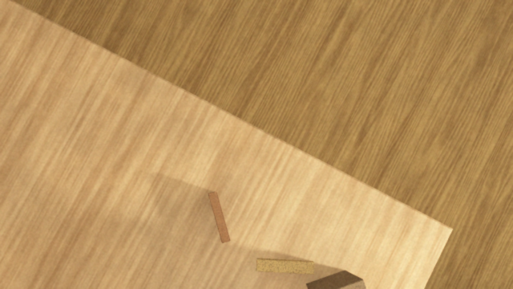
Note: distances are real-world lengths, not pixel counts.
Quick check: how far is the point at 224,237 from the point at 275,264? 0.062m.
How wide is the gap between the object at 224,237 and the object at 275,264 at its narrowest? 0.035m.
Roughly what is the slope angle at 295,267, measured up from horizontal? 0°.
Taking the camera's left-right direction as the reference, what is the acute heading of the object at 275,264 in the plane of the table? 3°.
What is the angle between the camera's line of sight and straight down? 6°.
